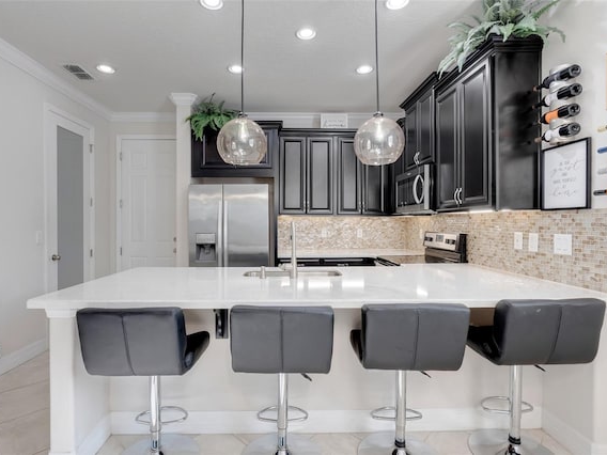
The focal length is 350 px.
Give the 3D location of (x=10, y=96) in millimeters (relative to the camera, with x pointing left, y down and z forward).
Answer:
(2519, -1123, 2954)

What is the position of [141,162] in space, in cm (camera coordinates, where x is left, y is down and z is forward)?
(211, -84, 452)

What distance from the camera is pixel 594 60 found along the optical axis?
184 cm

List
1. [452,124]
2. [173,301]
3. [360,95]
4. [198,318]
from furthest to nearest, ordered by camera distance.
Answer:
[360,95]
[452,124]
[198,318]
[173,301]

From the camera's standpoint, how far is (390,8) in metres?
2.33

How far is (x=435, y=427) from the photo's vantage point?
212 centimetres

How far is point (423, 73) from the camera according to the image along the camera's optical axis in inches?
131

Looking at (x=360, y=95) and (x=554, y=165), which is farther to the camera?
(x=360, y=95)

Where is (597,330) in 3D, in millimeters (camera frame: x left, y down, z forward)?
(-1299, 456, 1602)

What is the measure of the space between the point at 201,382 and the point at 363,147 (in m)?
1.68

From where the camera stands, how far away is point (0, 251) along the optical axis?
2.82 m

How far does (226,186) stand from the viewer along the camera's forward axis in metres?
3.75

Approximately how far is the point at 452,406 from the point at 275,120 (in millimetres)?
3546

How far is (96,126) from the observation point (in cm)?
421

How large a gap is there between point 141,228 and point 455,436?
4.06 meters

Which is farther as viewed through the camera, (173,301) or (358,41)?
(358,41)

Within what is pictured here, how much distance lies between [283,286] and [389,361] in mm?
664

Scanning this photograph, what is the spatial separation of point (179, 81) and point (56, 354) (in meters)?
2.73

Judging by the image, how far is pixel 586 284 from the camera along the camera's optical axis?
191 cm

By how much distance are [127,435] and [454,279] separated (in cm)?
214

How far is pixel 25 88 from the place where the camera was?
10.2 feet

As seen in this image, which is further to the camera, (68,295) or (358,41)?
(358,41)

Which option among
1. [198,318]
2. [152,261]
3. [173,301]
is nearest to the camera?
[173,301]
